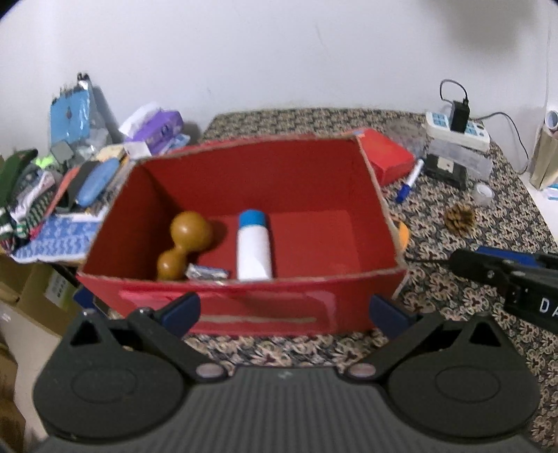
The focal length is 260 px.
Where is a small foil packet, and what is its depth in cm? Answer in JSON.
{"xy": [206, 272], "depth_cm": 31.7}
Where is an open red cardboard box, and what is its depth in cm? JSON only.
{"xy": [244, 307], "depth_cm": 20.4}
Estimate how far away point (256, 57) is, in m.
0.539
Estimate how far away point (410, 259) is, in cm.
32.2
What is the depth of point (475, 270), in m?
0.113
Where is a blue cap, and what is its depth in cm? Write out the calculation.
Location: (252, 219)
Edge pixels: (239, 219), (265, 217)
Apparent size = sqrt((265 - 239)^2 + (219 - 217)^2) = 26 px
Real size: about 3.7 cm
Distance = focal length * real size / apparent size = 260 * 3.7 / 26 = 37.0 cm
